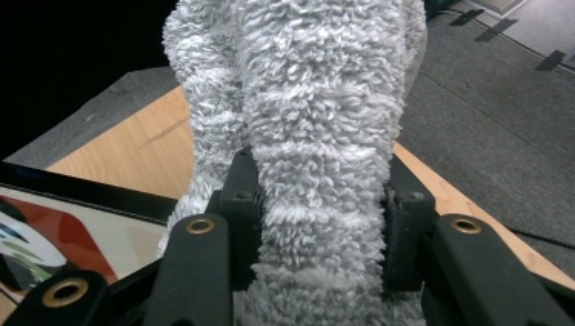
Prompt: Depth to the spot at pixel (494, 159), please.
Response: 44.0 inches

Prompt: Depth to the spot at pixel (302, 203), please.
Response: 3.0 inches

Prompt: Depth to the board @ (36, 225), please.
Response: 6.5 inches

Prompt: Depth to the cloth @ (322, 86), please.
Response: 3.0 inches

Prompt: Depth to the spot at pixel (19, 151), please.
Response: 51.7 inches

